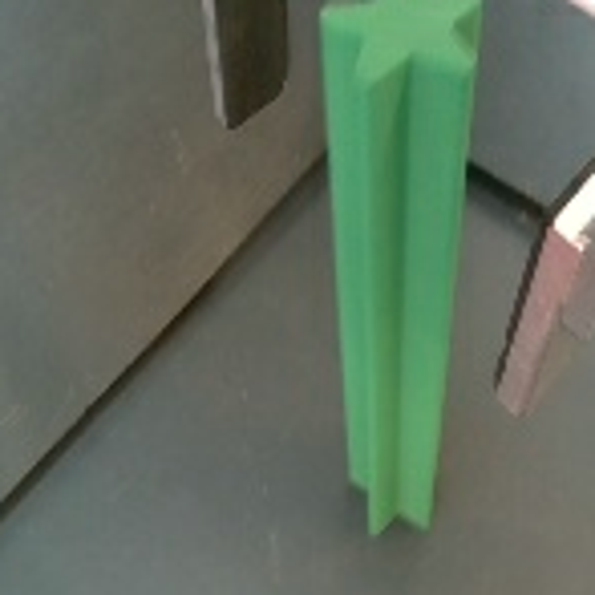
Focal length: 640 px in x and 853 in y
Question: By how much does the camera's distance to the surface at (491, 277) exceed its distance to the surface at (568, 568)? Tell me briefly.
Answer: By about 0.073 m.

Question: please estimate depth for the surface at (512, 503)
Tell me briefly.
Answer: 0.235 m, roughly.

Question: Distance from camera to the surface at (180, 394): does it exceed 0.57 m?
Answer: No.

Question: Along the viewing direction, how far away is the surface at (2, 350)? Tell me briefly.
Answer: Approximately 0.253 m.

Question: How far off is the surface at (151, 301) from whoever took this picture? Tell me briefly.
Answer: It's roughly 0.285 m from the lens.

